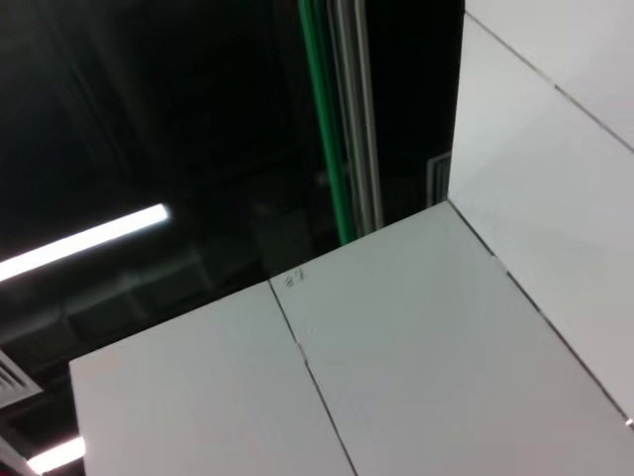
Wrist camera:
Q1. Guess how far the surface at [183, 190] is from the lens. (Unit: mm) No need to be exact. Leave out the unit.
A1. 2446

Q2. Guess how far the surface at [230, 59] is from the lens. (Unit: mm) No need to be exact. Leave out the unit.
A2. 2078

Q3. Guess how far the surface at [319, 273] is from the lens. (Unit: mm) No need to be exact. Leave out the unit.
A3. 1112

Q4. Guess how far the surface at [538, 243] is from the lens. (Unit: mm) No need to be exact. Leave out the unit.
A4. 935

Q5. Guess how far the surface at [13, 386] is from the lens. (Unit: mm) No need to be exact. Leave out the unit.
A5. 2767

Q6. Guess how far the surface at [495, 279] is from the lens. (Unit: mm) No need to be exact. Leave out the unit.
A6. 1042

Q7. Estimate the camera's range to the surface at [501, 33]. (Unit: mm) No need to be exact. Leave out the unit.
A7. 845

